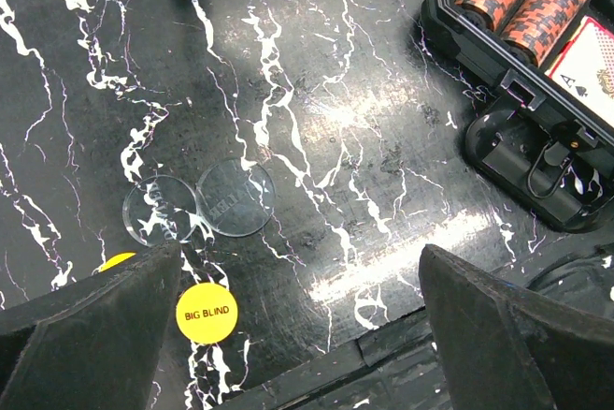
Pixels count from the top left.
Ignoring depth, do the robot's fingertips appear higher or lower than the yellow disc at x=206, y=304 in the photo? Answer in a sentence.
The robot's fingertips are higher in the photo.
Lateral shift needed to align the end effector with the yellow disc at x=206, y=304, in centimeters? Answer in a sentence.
The arm's lateral step to align the jaws with the yellow disc at x=206, y=304 is 7.6 cm to the left.
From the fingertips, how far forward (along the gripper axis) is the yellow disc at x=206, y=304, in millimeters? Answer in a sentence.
Along the gripper's pointing direction, the yellow disc at x=206, y=304 lies ahead of the fingertips by 61 mm.
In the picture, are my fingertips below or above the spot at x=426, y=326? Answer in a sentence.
In the picture, the fingertips are above the spot at x=426, y=326.
